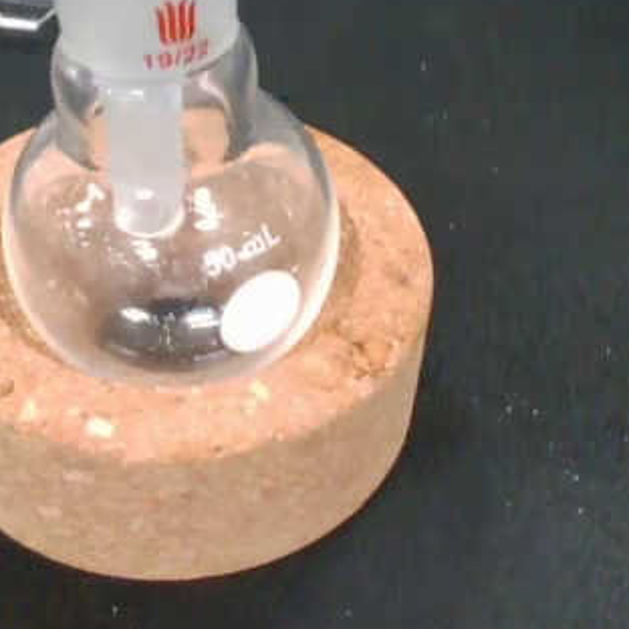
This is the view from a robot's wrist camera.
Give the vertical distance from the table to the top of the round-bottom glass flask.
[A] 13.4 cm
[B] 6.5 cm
[B] 6.5 cm
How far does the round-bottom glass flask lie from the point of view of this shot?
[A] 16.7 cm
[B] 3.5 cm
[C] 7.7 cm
[A] 16.7 cm
